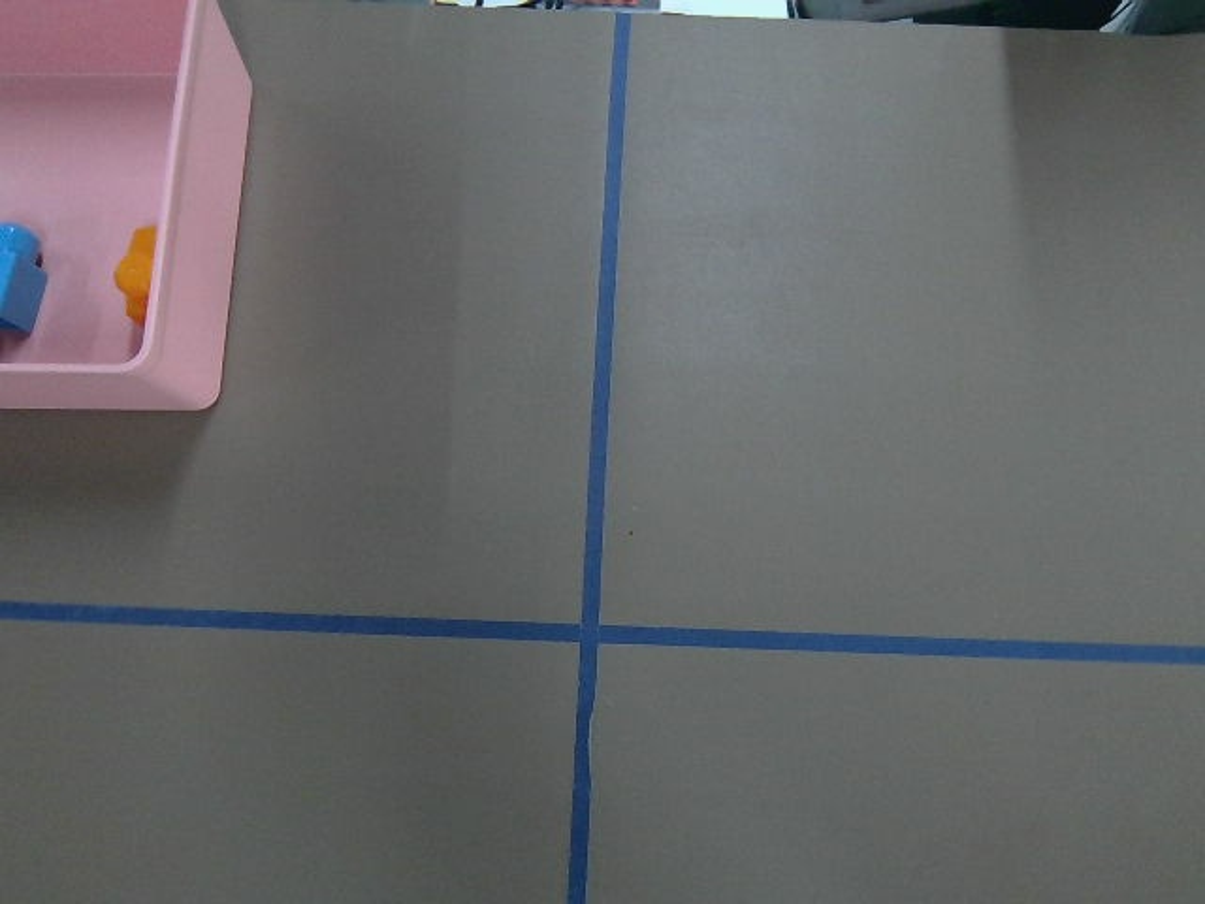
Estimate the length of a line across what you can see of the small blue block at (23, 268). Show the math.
True size ≈ 6.0 cm
Opposite edges: (23, 228), (23, 332)
Size in the image = 332 − 228 = 104 px
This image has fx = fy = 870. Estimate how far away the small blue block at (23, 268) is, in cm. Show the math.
Depth = focal length × true size ÷ size in the image = 870 × 6.0 ÷ 104 = 50.2 cm
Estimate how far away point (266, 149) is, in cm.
54.6
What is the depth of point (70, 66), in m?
0.548
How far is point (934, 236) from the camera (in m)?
0.539
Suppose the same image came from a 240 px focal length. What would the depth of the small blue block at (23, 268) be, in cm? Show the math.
Depth = focal length × true size ÷ size in the image = 240 × 6.0 ÷ 104 = 13.8 cm
